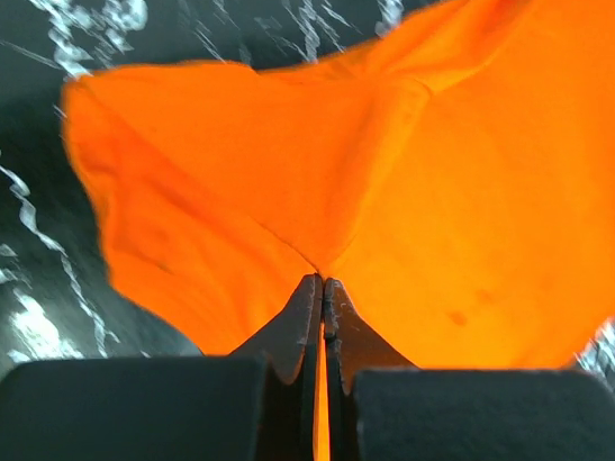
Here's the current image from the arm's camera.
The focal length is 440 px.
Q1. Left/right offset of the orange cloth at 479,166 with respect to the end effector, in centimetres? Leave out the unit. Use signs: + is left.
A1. -12.9

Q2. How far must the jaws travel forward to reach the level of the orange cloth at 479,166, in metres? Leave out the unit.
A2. 0.203

